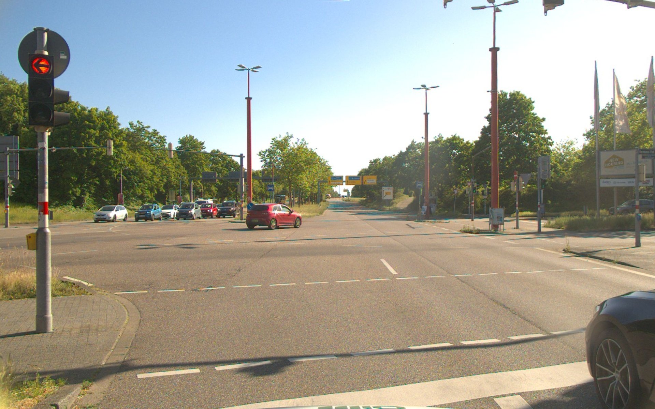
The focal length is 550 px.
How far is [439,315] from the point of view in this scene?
25.6 feet

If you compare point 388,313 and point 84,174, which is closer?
point 388,313

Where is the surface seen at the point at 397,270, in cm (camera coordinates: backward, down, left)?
(-1293, 155, -153)

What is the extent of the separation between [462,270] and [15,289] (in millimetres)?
9146

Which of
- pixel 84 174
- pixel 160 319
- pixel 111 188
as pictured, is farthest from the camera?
pixel 111 188

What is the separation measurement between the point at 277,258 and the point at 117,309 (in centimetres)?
745

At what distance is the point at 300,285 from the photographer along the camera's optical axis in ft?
35.0

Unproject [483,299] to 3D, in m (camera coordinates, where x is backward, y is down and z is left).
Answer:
(-9.15, 1.56, -2.50)

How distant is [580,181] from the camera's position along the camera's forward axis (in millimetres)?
68803

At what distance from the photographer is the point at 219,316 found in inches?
304

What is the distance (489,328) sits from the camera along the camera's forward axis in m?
7.01

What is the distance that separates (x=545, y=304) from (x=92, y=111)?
216 ft

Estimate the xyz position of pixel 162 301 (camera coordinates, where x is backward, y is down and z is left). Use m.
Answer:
(-8.85, 1.54, 2.74)

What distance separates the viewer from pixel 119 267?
13.1 m

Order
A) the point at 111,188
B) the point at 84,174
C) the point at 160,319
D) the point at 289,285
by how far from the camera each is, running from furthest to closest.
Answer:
the point at 111,188
the point at 84,174
the point at 289,285
the point at 160,319

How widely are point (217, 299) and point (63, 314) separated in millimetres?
2330

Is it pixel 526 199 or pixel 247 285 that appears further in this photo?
pixel 526 199

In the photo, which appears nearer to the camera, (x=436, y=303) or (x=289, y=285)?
(x=436, y=303)

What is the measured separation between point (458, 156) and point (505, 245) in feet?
178

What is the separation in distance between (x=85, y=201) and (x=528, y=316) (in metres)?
67.9

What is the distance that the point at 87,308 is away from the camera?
8188 mm

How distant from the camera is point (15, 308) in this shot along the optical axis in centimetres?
828

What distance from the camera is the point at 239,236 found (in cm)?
2556
